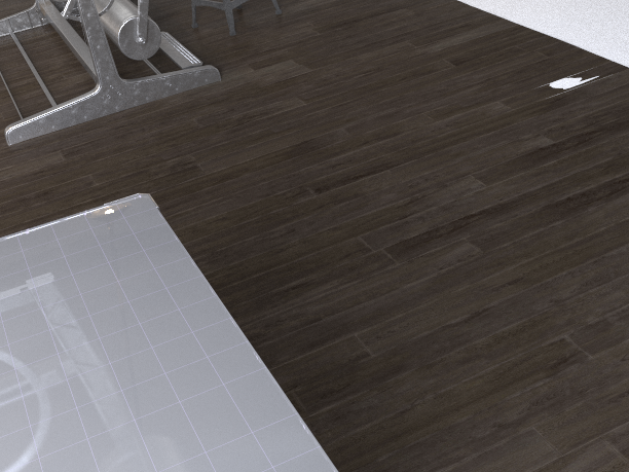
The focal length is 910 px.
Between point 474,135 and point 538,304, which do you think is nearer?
point 538,304

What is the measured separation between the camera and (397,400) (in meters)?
2.18

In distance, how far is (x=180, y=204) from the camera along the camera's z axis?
324 cm

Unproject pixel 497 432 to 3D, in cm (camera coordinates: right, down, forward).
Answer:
(41, 44, 203)

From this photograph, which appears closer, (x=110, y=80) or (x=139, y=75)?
(x=110, y=80)

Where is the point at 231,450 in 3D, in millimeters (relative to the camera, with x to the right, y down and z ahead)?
(-92, 240, 1024)

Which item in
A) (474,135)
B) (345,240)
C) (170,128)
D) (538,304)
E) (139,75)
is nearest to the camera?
(538,304)

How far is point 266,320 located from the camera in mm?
2550

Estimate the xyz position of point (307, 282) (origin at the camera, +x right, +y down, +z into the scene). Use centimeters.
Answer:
(-2, 14, 268)

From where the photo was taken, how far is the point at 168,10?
211 inches

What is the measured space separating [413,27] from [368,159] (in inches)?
55.0

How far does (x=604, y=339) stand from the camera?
2239 mm

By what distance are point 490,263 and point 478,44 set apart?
1788 mm

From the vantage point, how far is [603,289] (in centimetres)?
241

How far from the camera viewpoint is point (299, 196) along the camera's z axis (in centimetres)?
313

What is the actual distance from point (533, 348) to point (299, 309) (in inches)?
26.5

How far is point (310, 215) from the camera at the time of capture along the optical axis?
3.02m

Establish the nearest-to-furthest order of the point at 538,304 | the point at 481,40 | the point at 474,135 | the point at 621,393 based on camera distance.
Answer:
the point at 621,393 < the point at 538,304 < the point at 474,135 < the point at 481,40

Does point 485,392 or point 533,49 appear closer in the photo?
point 485,392

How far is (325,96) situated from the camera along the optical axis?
12.7ft

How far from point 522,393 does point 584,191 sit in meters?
0.96

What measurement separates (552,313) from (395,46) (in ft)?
7.16

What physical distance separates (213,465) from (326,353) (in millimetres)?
1381
